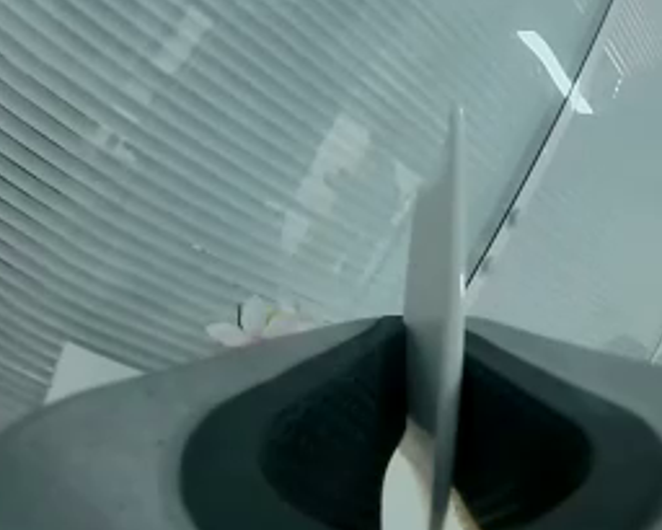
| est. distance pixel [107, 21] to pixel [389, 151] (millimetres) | 379 |
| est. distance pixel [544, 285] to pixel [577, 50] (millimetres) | 477 |
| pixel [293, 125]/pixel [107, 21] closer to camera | pixel [107, 21] |
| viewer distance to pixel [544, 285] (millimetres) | 733 |
